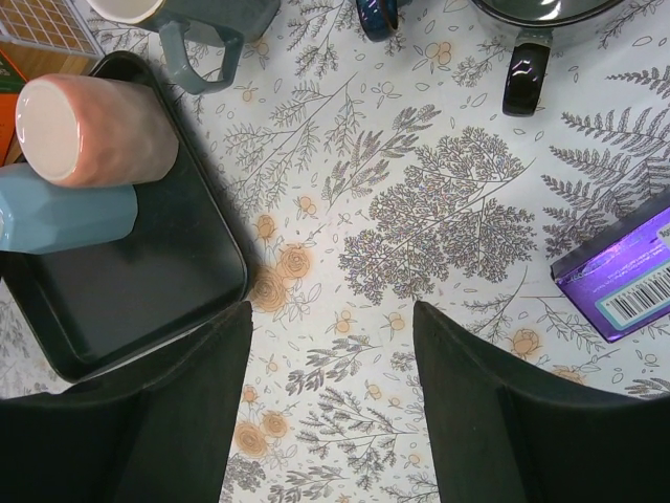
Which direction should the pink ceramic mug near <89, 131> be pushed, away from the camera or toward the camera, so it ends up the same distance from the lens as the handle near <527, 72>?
Toward the camera.
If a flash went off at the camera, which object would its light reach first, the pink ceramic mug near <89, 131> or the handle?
The handle.
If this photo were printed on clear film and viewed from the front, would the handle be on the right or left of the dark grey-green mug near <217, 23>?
Right.
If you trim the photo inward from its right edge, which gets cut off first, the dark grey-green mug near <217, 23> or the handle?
The handle.
